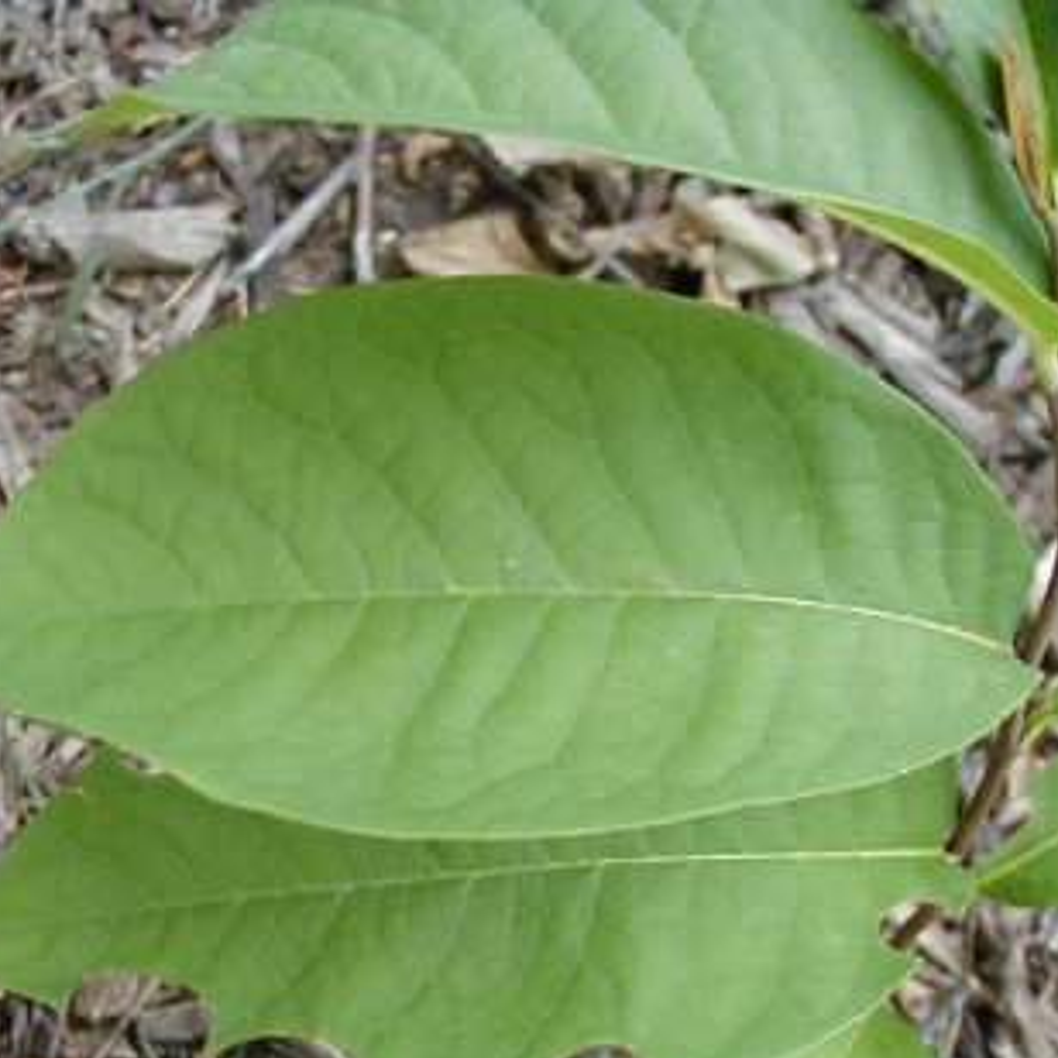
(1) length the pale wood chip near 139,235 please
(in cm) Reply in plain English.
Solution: Measured end to end, the pale wood chip near 139,235 is approximately 3.0 centimeters.
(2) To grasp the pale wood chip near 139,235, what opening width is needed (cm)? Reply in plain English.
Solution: The true width of the pale wood chip near 139,235 is 0.8 centimeters.
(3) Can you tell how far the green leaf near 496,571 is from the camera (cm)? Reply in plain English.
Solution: The green leaf near 496,571 has a depth from the camera of 30.4 centimeters.
